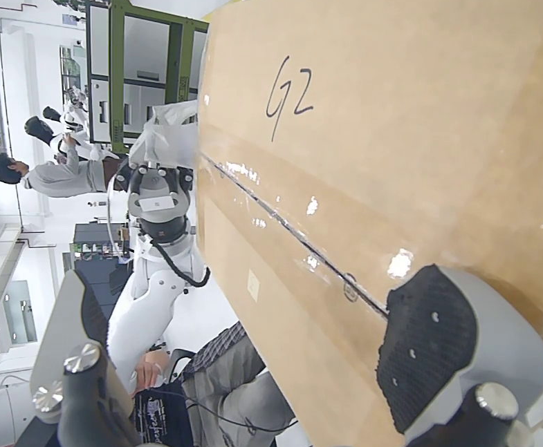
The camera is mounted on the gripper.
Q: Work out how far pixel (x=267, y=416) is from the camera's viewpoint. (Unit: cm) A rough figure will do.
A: 85
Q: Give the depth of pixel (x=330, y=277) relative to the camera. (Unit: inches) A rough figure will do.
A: 6
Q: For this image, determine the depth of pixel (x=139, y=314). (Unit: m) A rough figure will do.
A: 0.48
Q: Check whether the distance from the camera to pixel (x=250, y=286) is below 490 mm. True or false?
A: true
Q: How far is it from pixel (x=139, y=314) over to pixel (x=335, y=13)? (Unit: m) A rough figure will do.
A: 0.46
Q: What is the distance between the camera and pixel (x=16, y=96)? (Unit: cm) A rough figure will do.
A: 524
